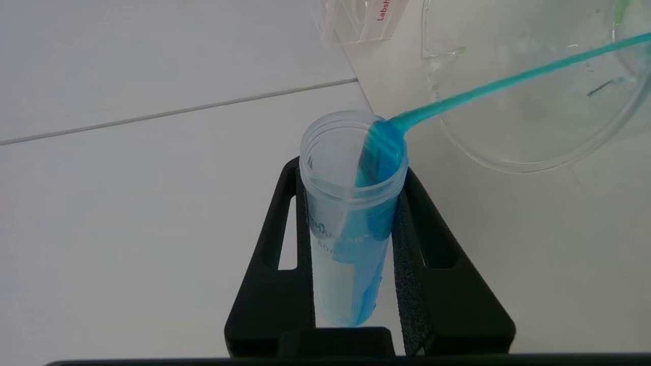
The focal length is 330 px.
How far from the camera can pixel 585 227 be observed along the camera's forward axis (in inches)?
8.44

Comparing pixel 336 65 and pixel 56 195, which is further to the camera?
pixel 336 65

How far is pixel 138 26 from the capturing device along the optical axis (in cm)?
40.6

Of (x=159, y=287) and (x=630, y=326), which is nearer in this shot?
(x=630, y=326)

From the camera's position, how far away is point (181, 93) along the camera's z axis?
387 mm

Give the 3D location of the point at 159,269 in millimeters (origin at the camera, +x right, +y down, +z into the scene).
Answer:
(-158, 86, 318)

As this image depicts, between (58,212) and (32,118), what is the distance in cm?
11.2

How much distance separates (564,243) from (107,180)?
1.349ft

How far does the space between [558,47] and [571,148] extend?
2.85 inches

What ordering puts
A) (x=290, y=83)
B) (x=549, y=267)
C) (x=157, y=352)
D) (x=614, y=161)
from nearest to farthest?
(x=614, y=161)
(x=549, y=267)
(x=157, y=352)
(x=290, y=83)

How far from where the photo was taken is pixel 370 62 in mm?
412

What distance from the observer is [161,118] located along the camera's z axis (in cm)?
37.2

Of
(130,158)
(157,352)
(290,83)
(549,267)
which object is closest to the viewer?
(549,267)

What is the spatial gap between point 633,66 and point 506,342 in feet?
0.513

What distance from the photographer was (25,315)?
0.926 ft

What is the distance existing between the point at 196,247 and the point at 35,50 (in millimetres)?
297

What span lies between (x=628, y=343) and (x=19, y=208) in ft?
1.640

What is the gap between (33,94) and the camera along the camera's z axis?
0.352 meters

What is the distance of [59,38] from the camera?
0.381 metres

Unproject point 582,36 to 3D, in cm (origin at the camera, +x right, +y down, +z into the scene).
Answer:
(12.8, -7.1, 16.0)

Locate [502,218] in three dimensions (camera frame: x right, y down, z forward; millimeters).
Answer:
(158, 34, 286)

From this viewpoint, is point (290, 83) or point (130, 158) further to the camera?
point (290, 83)

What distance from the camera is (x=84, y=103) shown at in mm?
359
